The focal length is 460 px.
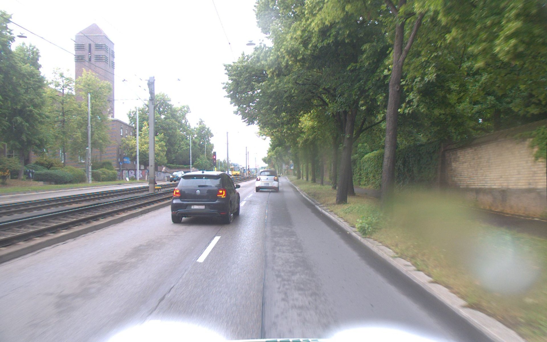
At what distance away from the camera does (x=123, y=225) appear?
12.4 metres

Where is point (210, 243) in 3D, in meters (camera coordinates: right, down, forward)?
(-1.42, 1.49, 9.60)

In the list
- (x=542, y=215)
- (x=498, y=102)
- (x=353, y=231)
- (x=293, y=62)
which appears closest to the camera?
(x=353, y=231)

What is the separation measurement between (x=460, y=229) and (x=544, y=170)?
5.26 meters

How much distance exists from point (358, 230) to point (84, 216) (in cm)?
948

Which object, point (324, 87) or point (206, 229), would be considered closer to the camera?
point (206, 229)

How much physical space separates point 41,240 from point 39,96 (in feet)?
132

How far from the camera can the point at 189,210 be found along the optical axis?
11807 mm

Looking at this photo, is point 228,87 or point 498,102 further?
point 498,102

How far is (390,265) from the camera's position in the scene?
25.1 feet

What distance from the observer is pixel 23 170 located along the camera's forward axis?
45.0m

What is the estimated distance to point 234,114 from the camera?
25.3 metres

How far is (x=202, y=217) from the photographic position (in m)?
12.0

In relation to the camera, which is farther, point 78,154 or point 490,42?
point 78,154

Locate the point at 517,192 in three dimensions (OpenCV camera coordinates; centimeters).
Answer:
(765, 73, 1467)

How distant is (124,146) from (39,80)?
30.8 m

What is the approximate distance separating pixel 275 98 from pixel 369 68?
16.9 ft

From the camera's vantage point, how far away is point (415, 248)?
26.4 feet

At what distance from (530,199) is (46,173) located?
4867 cm

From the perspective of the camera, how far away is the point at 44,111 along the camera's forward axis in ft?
152

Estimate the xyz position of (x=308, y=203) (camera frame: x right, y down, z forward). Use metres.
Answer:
(1.40, 1.53, 21.10)

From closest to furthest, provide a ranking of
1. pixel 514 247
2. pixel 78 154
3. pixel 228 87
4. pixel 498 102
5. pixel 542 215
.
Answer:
1. pixel 514 247
2. pixel 542 215
3. pixel 228 87
4. pixel 498 102
5. pixel 78 154

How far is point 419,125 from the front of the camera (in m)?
19.2
